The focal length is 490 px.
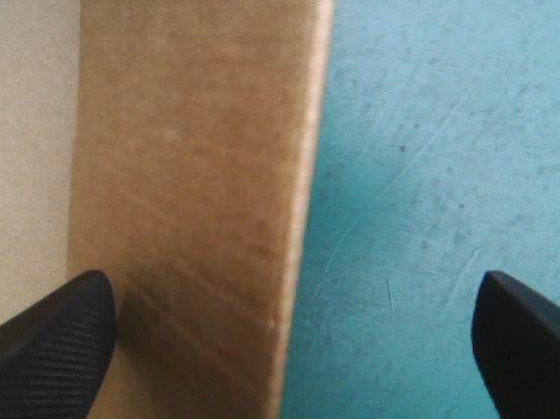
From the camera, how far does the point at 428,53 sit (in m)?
0.177

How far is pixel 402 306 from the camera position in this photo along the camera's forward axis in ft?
0.641

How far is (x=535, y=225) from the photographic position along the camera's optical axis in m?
0.188

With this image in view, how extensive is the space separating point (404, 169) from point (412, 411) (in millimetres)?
97

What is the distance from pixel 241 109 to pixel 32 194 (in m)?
0.131

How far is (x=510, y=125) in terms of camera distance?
0.181 meters

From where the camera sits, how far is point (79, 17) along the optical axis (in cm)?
17.3

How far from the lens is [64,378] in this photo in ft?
0.334

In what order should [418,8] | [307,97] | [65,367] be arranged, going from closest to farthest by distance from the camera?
1. [307,97]
2. [65,367]
3. [418,8]

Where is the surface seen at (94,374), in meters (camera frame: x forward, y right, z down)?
(0.115, -0.041, 0.037)

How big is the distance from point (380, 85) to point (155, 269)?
0.352 ft

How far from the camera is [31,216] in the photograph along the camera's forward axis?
18.9 cm

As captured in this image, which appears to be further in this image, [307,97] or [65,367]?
[65,367]

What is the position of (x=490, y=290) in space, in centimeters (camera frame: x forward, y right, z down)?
(11.4, 4.7, 1.8)

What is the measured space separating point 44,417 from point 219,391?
0.104ft

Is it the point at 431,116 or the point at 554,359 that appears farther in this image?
the point at 431,116

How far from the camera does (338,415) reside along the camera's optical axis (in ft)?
0.672

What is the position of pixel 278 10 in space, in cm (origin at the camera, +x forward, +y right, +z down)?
(7.9, 0.0, -3.2)

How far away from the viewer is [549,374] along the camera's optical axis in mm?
93

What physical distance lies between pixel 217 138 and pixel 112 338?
6.1cm

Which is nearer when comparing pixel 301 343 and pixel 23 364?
pixel 23 364

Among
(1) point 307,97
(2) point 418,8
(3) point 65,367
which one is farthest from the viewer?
(2) point 418,8

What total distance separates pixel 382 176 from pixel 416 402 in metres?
0.092
